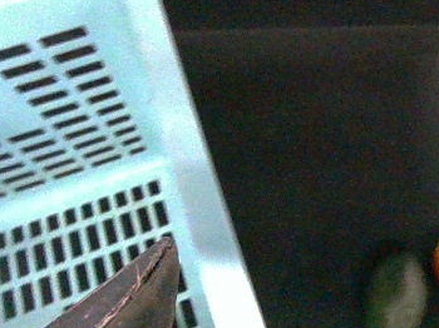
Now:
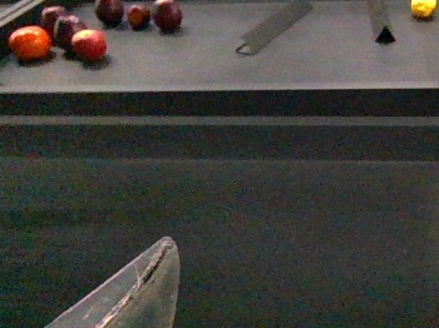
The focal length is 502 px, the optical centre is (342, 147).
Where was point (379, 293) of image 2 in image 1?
[367, 193]
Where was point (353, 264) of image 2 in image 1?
[338, 159]
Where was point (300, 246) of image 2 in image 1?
[280, 138]
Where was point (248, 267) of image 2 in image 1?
[226, 167]
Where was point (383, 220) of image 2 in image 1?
[370, 104]
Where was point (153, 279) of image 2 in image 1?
on the gripper
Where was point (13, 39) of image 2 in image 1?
out of view
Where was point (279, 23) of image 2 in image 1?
out of view
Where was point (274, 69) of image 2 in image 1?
out of view
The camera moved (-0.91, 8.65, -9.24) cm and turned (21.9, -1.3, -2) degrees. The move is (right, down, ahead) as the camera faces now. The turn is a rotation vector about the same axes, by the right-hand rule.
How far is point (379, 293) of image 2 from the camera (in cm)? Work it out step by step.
Same point in image 1: (367, 193)
Lens distortion: small
With the camera's turn undone = (367, 193) rotated by (-21.9, 1.3, 2) degrees = (377, 406)
Shift in y = 406 - 293 = 113 px
Pixels from centre = 406 - 147 = 259 px
Depth = (focal length × move down - pixels from centre × move ahead) / shift = (502 × 8.65 - 259 × (-9.24)) / 113 = (4342.3 - (-2393.16)) / 113 = 6735.46 / 113 = 59.6 cm
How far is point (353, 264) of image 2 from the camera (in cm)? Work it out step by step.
Same point in image 1: (338, 159)
Lens distortion: small
With the camera's turn undone = (338, 159) rotated by (-21.9, 1.3, 2) degrees = (346, 363)
Shift in y = 363 - 264 = 99 px
Pixels from centre = 363 - 147 = 216 px
Depth = (focal length × move down - pixels from centre × move ahead) / shift = (502 × 8.65 - 216 × (-9.24)) / 99 = (4342.3 - (-1995.84)) / 99 = 6338.14 / 99 = 64.0 cm
